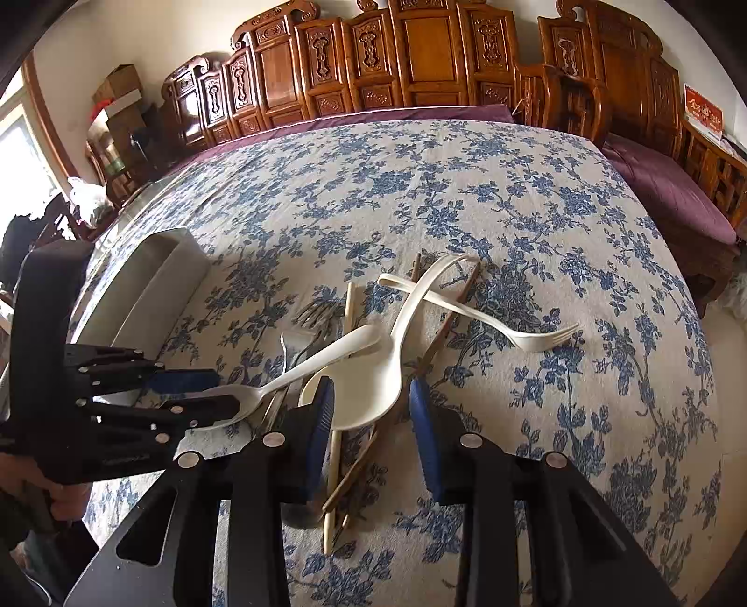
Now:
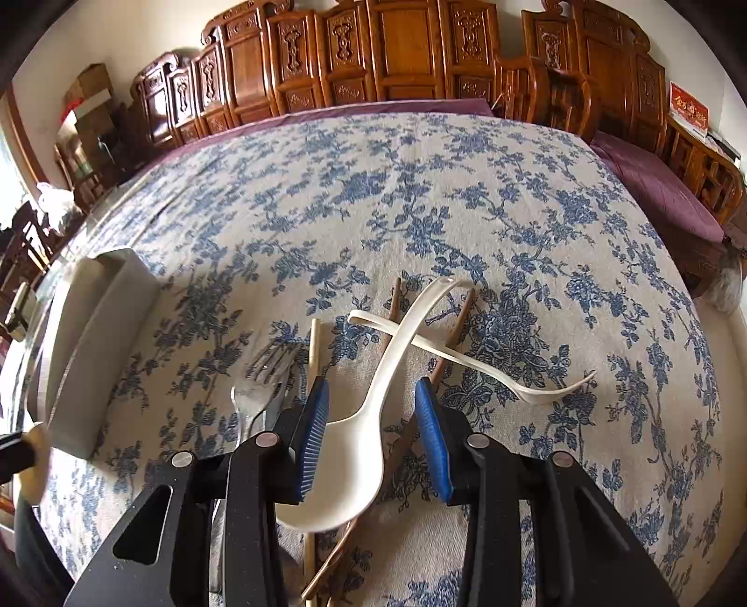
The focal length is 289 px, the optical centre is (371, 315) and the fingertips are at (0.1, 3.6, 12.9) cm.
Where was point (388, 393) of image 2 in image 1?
[406, 336]
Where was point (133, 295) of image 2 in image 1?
[188, 268]
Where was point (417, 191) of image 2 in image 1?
[436, 187]
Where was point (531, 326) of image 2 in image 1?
[527, 292]
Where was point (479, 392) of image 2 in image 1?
[481, 339]
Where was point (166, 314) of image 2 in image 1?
[218, 284]
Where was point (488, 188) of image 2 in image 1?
[498, 185]
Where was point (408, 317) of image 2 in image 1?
[422, 281]
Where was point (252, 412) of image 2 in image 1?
[298, 349]
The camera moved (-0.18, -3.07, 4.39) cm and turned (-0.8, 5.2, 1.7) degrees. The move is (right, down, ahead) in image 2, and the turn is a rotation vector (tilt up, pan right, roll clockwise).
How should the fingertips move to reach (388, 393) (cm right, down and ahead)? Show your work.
Match in image 1: (406, 336)
Lens distortion: small
Without the rotation = (406, 336) rotated by (0.8, -5.2, -1.7) degrees = (380, 331)
Parallax in y = 331 − 393 = -62 px
Pixels from centre = 331 − 315 = 16 px
Depth = (focal length × move down − pixels from centre × move ahead) ÷ parallax = (289 × (-3.07) − 16 × 4.39) ÷ (-62) = (-887.23 − 70.24) ÷ (-62) = -957.47 ÷ (-62) = 15.4 cm
Right of the camera = (x − centre x) × depth ÷ focal length = (388 − 371) × 15.4 ÷ 289 = 0.9 cm
Down from the camera = (y − centre y) × depth ÷ focal length = (393 − 315) × 15.4 ÷ 289 = 4.2 cm
Offset = (right, down, depth) − fingertips = (0.9, 4.2, 15.4) − (0.1, 3.6, 12.9) = (0.8, 0.6, 2.5) cm
Is that point where the fingertips would close? no
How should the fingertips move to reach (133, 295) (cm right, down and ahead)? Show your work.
Match in image 1: (188, 268)
Lens distortion: too large to triangulate
Depth by eye ≈ 20.0 cm
Right of the camera ≈ -22.2 cm
Down from the camera ≈ -1.9 cm
Offset = (right, down, depth) − fingertips = (-22.2, -1.9, 20.0) − (0.1, 3.6, 12.9) = (-22.3, -5.5, 7.1) cm
Is that point where the fingertips would close? no
